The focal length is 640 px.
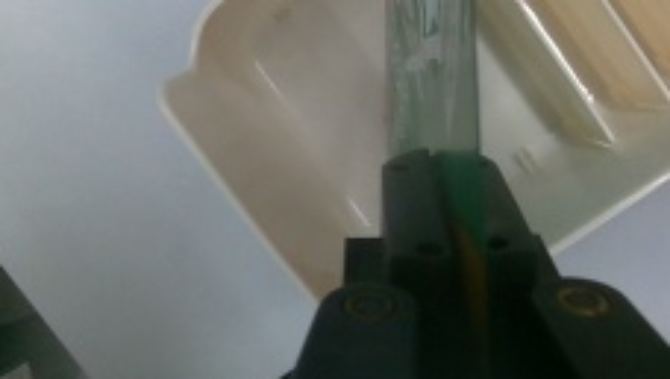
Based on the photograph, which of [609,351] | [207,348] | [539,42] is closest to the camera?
[609,351]

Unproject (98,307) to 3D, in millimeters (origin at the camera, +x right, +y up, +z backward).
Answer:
(-123, -61, -344)

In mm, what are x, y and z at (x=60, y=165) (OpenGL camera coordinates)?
(-136, 12, -327)

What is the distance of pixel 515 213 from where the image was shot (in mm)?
96

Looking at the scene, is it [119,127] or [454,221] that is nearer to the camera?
[454,221]

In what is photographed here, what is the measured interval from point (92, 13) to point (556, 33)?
21.6 cm

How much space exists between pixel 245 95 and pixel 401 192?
0.198 m

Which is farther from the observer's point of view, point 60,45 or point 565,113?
point 60,45

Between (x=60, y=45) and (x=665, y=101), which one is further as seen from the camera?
(x=60, y=45)

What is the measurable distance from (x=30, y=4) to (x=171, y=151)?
9.5cm

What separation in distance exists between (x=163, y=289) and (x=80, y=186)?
0.217 feet

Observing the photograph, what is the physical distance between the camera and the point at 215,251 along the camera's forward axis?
1.074ft

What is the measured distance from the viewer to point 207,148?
22.7cm

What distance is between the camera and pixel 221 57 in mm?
281

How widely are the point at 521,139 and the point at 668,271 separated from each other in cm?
10.2

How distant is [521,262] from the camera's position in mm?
84

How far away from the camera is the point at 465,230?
9.1 centimetres

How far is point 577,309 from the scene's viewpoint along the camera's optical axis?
7.1cm

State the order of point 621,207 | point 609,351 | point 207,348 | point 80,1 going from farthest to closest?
point 207,348 > point 80,1 > point 621,207 > point 609,351

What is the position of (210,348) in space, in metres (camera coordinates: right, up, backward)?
(-0.064, -0.082, -0.341)

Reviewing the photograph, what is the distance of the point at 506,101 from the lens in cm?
28.9

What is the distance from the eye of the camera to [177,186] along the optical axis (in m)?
0.322

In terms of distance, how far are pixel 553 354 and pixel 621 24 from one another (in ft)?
0.703
